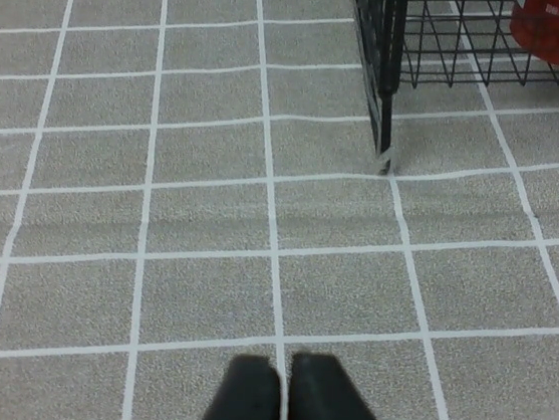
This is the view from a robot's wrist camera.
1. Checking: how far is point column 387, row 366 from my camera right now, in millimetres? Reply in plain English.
The z-distance from the camera to point column 387, row 366 is 291 mm.
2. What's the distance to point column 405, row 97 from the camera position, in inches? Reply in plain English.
In camera coordinates, point column 405, row 97 has a depth of 15.7 in.
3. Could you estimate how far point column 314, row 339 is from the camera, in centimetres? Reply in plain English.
Looking through the camera, point column 314, row 339 is about 29.9 cm away.
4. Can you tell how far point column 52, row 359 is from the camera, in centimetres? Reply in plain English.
The camera is separated from point column 52, row 359 by 29.1 cm.
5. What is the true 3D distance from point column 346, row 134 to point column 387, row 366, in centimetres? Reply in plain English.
From point column 346, row 134 to point column 387, row 366 it is 12.1 cm.
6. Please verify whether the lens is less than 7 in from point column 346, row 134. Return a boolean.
False
